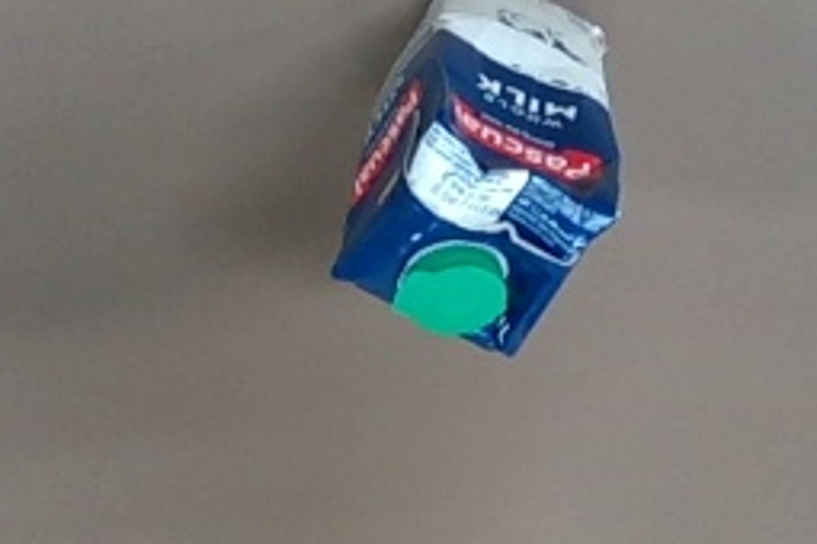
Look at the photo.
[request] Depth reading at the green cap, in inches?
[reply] Maybe 14.7 inches.
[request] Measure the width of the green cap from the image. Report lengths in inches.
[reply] It measures about 1.3 inches.
